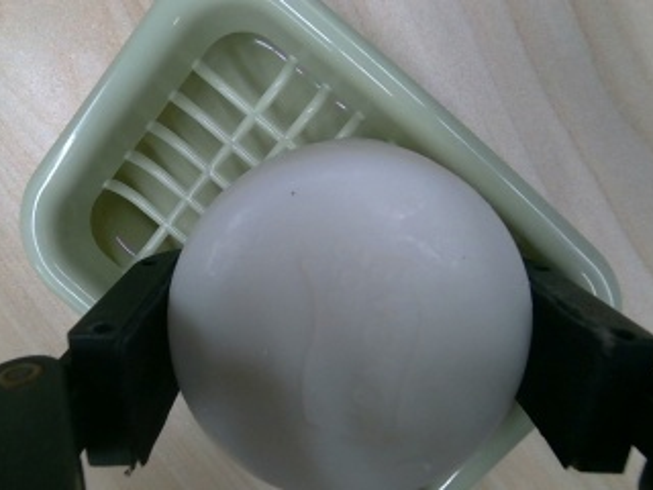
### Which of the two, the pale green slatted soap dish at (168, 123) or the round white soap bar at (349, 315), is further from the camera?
The pale green slatted soap dish

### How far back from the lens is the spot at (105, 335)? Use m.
0.063 metres

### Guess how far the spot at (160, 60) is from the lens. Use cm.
8.7 centimetres

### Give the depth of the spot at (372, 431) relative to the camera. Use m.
0.071 metres

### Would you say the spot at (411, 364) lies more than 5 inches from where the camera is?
No

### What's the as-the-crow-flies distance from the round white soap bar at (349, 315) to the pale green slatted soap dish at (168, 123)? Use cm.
7.5 centimetres

